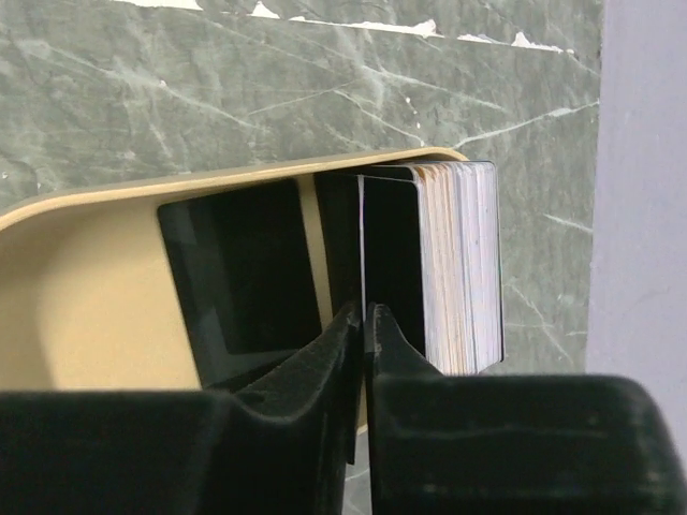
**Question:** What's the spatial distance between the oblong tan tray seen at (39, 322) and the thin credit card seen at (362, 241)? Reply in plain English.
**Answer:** The distance of the oblong tan tray seen at (39, 322) from the thin credit card seen at (362, 241) is about 10.6 centimetres.

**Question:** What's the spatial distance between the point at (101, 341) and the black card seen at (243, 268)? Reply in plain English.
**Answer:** The distance of the point at (101, 341) from the black card seen at (243, 268) is about 5.2 centimetres.

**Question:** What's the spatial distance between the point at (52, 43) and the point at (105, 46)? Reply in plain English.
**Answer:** The distance of the point at (52, 43) from the point at (105, 46) is about 1.4 centimetres.

